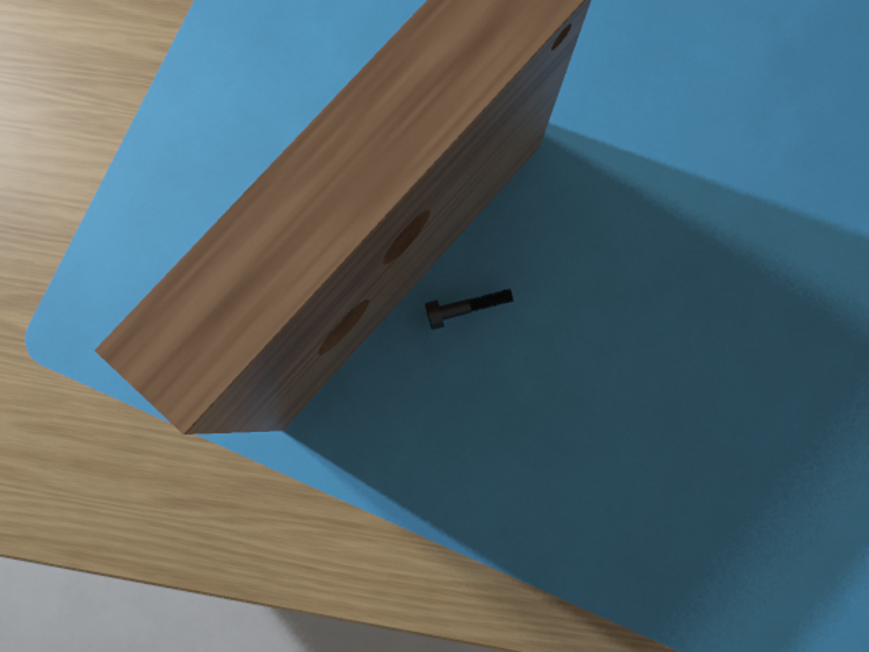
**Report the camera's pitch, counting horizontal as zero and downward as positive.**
About 82 degrees

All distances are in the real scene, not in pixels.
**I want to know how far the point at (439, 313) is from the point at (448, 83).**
About 0.149 m

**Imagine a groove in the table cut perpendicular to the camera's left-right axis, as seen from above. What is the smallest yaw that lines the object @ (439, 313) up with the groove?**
About 80 degrees

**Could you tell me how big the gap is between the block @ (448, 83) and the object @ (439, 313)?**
About 0.012 m

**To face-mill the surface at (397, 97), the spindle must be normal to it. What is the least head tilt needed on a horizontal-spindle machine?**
About 90 degrees

